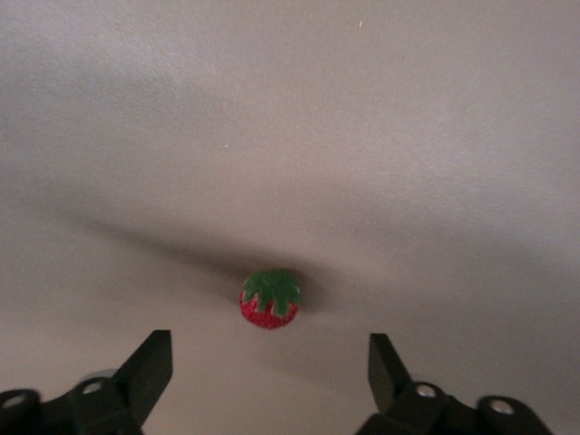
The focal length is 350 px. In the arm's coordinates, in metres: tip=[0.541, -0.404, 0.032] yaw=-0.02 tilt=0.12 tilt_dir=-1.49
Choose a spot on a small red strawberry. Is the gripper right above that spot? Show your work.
Small red strawberry: at (270, 294)
Spot straight below the gripper: (272, 333)
Offset right in the image: about 0.000 m
Offset up in the image: about 0.021 m
Image right, in the arm's axes = (cos(yaw), sin(yaw)) = (cos(-0.02), sin(-0.02)) = (1.000, -0.020)
Image up, in the arm's axes = (-sin(yaw), cos(yaw)) = (0.020, 1.000)
Move = offset right * image right + offset up * image up = 0.000 * (1.000, -0.020) + 0.021 * (0.020, 1.000) = (0.000, 0.021) m
Target = tip + move = (0.541, -0.404) + (0.000, 0.021) = (0.541, -0.383) m
Length of the move = sqrt(0.000^2 + 0.021^2) = 0.021 m
Lined up (within 0.02 m)? 0.021 >= 0.02, so no
